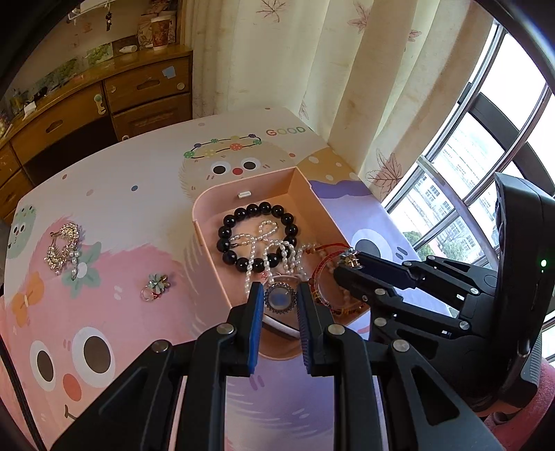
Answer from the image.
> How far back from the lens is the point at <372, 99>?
approximately 0.232 metres
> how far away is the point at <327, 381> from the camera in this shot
approximately 0.173 metres
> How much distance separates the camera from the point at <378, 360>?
approximately 0.061 metres
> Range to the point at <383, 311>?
approximately 0.109 metres
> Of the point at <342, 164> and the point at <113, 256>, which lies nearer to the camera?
the point at <113, 256>
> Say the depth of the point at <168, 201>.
approximately 0.248 metres
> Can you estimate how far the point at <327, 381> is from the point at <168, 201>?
approximately 0.278 metres
